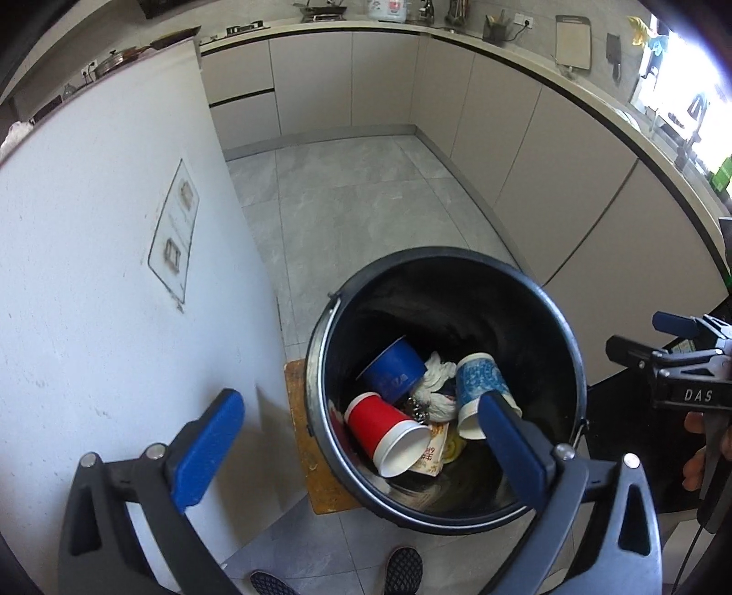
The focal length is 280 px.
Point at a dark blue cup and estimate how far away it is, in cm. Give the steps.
Location: (391, 369)
Edge pixels: (379, 355), (412, 389)
Apparent size = sqrt((412 - 379)^2 + (389 - 355)^2) = 47 px
Real size: about 5.7 cm
Distance from the camera = focal length * real size / apparent size = 280 * 5.7 / 47 = 34.0 cm
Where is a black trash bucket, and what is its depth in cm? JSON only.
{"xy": [567, 334], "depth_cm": 22.0}
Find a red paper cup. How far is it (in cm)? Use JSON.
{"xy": [387, 428], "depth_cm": 26.5}
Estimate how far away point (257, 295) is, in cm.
66.4
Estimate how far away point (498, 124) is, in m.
0.867
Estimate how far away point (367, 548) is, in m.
0.628
